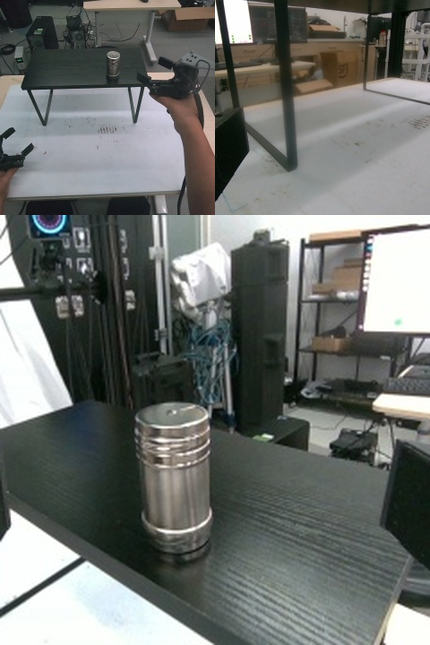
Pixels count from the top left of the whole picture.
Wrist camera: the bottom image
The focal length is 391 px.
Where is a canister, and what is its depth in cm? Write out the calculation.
Pixel: (174, 480)
Edges: (171, 402), (176, 559)
Apparent size = √((176 − 171)² + (559 − 402)²) = 157 px
Actual size ≈ 9.1 cm
Distance from the camera = focal length × actual size ÷ apparent size = 391 × 9.1 ÷ 157 = 22.7 cm
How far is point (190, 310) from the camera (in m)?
2.715
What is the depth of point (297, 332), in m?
3.113
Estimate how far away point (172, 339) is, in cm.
275.5
